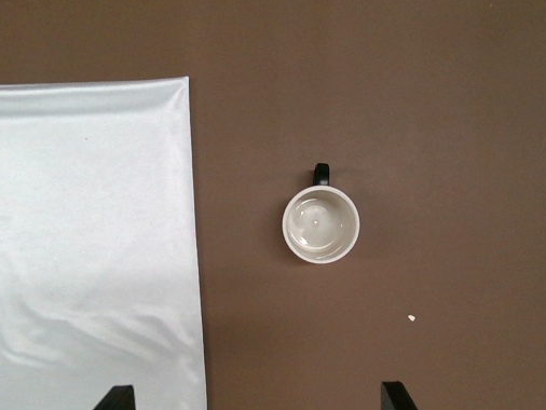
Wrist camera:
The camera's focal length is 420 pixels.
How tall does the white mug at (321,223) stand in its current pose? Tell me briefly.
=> As it sits, the white mug at (321,223) is 4.7cm tall.
